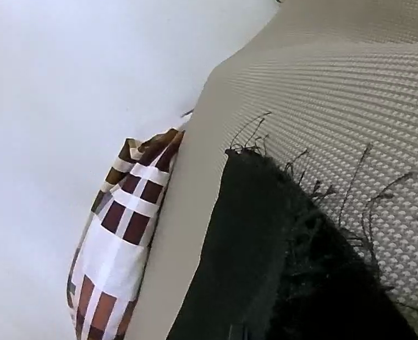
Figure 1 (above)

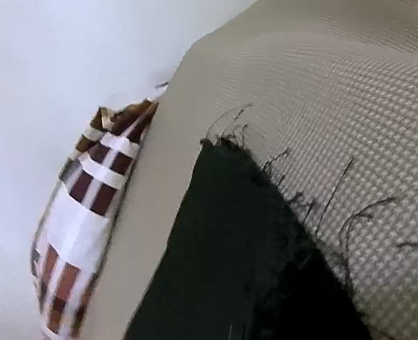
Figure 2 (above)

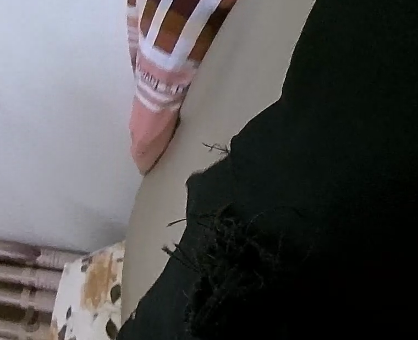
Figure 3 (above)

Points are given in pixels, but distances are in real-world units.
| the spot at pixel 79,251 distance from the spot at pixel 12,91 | 81.5 cm. |
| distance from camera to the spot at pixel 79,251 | 134.4 cm. |
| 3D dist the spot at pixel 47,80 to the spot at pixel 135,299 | 53.9 cm. |
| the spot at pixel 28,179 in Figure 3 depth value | 98.3 cm. |
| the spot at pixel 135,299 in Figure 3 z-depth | 64.5 cm. |
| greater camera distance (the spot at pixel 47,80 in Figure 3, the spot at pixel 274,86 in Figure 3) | The spot at pixel 47,80 in Figure 3. |
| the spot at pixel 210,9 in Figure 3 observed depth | 41.4 cm. |
